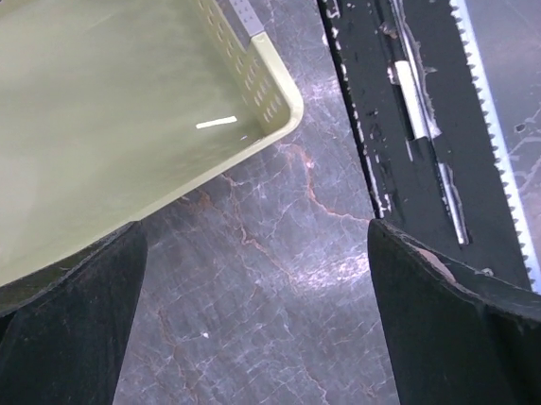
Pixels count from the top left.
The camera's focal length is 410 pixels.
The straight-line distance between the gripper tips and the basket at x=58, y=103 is 252 mm.
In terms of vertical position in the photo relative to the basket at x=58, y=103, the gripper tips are further down.
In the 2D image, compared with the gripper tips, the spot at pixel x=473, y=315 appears lower.
